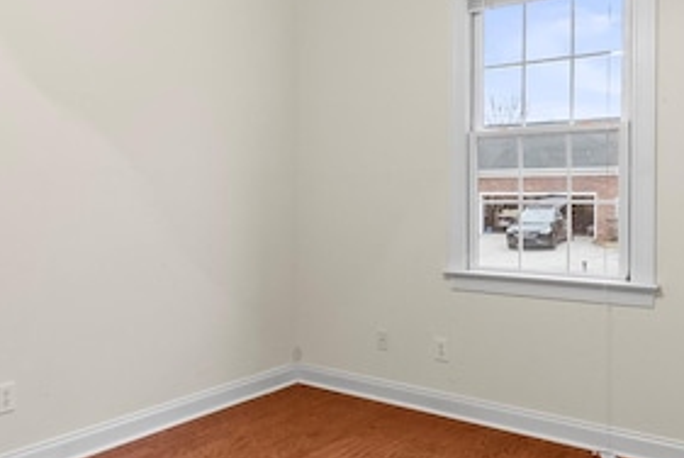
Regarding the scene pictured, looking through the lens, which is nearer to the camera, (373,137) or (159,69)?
(159,69)

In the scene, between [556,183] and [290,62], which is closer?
[556,183]

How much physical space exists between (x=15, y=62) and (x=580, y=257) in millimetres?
2801

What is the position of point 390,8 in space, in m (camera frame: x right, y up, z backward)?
(0.26, 1.29, -3.86)

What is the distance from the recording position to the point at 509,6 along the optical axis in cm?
359

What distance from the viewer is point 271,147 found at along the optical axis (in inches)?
161

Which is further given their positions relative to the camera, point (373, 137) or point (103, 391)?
point (373, 137)

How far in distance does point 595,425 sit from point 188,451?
1913mm

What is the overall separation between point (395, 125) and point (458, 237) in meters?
0.73

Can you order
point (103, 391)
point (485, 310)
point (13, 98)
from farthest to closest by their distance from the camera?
point (485, 310)
point (103, 391)
point (13, 98)

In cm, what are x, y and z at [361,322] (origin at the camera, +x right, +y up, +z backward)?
(8, -55, -409)

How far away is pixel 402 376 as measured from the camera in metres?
3.95

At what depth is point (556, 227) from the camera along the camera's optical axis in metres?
3.54

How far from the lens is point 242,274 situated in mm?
3913

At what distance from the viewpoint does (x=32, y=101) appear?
270cm

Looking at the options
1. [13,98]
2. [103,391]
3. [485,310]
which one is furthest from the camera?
[485,310]

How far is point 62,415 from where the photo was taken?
2.91m

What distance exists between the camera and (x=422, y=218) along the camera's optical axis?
3.84 m

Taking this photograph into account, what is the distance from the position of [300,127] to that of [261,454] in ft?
6.68

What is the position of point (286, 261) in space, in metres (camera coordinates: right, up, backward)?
(-0.39, -0.20, -4.25)

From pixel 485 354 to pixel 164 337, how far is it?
1686 millimetres

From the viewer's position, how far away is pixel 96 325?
305 centimetres

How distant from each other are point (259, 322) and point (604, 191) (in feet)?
6.65
